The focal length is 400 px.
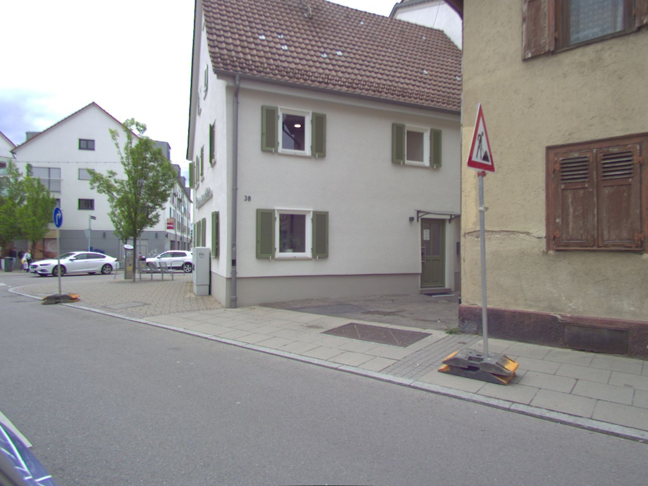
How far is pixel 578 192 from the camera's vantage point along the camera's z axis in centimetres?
543

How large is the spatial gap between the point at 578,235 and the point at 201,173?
469 inches

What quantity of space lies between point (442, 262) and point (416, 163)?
10.0 feet

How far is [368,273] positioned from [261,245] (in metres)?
3.03

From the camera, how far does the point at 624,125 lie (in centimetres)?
508

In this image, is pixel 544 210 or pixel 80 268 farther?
pixel 80 268

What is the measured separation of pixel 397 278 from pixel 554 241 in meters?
5.90

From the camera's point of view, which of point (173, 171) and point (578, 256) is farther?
point (173, 171)

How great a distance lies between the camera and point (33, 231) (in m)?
29.3

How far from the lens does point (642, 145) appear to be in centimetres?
497

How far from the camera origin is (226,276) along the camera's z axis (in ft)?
31.5

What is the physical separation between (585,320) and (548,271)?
2.47 ft

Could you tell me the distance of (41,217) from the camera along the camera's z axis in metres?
30.6

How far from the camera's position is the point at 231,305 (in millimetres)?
9560

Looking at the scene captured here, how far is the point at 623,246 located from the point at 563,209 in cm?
83

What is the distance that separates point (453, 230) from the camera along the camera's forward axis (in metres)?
12.1

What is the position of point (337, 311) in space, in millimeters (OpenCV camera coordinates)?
(318, 1553, 9483)

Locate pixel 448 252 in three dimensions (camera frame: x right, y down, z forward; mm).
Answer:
(3736, 276, 12082)

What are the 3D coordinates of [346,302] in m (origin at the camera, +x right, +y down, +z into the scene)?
(0.59, 1.53, 10.71)

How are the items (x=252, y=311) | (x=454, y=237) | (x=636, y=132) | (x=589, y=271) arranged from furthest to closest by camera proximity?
(x=454, y=237)
(x=252, y=311)
(x=589, y=271)
(x=636, y=132)

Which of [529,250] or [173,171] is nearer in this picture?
[529,250]

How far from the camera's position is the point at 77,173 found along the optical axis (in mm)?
38576

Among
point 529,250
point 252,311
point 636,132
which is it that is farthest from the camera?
point 252,311
